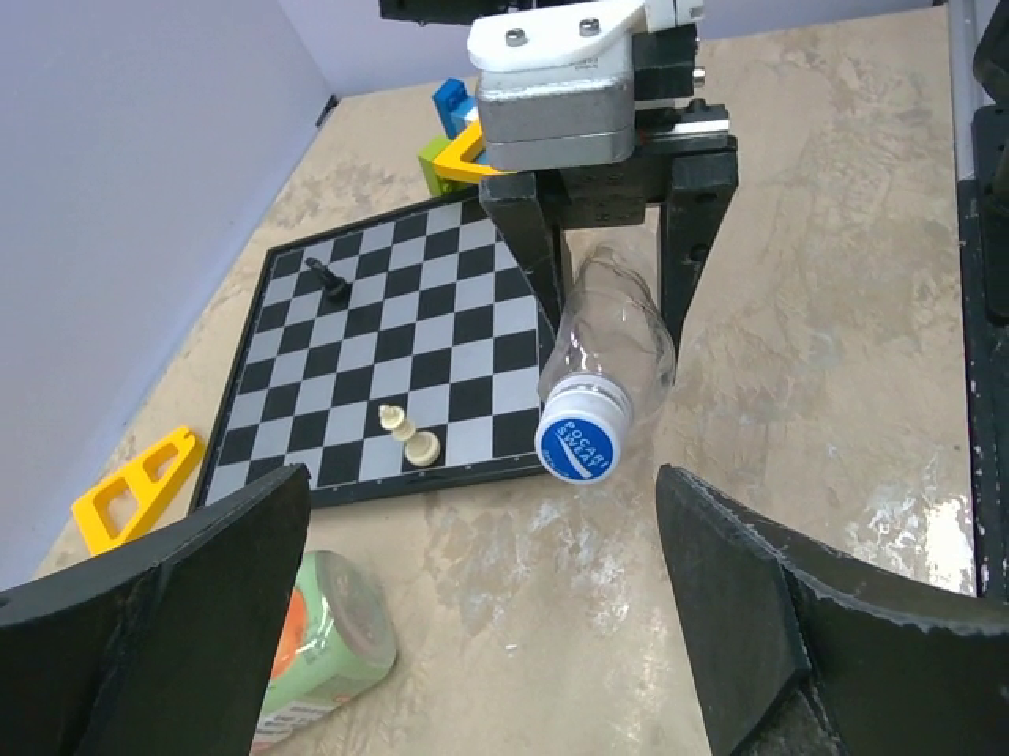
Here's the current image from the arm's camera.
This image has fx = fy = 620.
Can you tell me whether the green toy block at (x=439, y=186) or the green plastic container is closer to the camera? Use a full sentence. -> Comparing the green toy block at (x=439, y=186) with the green plastic container, the nearer to the camera is the green plastic container.
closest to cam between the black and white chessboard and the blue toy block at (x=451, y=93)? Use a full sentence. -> Of the blue toy block at (x=451, y=93) and the black and white chessboard, the one nearer the lens is the black and white chessboard.
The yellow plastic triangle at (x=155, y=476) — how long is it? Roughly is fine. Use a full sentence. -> Along its longest axis, the yellow plastic triangle at (x=155, y=476) measures 12 cm.
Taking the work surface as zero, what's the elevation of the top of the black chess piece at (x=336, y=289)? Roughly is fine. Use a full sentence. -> The top of the black chess piece at (x=336, y=289) is 6 cm above the work surface.
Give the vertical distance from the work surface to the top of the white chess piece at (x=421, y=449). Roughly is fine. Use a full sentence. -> Measured up from the work surface, the highest point of the white chess piece at (x=421, y=449) is at 8 cm.
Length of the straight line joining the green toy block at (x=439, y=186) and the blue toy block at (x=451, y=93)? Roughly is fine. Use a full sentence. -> From the green toy block at (x=439, y=186) to the blue toy block at (x=451, y=93) it is 11 cm.
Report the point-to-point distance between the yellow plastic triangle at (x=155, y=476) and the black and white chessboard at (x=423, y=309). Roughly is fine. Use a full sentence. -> The estimated distance from the black and white chessboard at (x=423, y=309) to the yellow plastic triangle at (x=155, y=476) is 29 cm.
